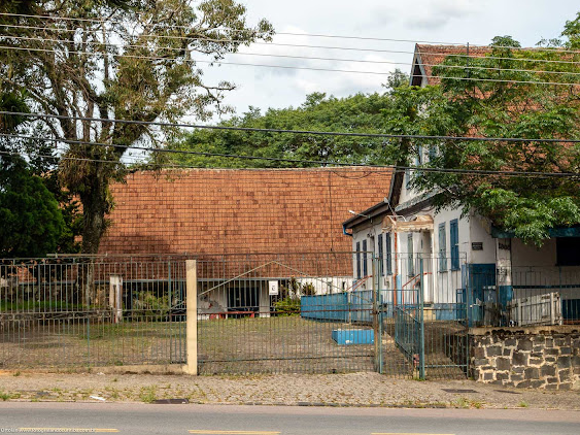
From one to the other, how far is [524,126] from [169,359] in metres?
9.55

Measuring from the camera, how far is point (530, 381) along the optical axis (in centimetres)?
1855

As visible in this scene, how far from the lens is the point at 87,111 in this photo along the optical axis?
26.3 meters

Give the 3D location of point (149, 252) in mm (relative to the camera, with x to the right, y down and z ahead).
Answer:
(-6164, 1518, 36513)

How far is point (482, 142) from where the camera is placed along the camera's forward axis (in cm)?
1908

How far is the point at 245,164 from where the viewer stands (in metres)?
51.1

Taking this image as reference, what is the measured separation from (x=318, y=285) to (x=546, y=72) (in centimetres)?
1487

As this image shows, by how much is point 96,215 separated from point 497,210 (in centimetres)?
1437

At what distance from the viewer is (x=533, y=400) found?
16502mm

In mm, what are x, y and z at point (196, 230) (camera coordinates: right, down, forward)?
(-4230, 581, 37456)

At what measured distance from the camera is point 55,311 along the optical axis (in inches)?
703

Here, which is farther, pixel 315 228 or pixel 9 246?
pixel 315 228

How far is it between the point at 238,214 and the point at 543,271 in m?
19.2

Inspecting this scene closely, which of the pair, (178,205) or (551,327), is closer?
(551,327)

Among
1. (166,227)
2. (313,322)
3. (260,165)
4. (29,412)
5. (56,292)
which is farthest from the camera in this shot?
(260,165)

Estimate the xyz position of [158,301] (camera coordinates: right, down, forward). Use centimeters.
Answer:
(-327, 208, 2055)

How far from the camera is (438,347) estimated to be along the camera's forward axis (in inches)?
787

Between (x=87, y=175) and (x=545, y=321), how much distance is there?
14966 mm

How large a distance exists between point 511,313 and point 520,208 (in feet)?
8.72

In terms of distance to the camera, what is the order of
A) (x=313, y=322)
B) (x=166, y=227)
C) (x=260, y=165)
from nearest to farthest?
(x=313, y=322), (x=166, y=227), (x=260, y=165)

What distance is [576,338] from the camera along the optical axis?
61.7 feet

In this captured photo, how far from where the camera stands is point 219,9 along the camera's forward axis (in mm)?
27270

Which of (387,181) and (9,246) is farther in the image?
(387,181)
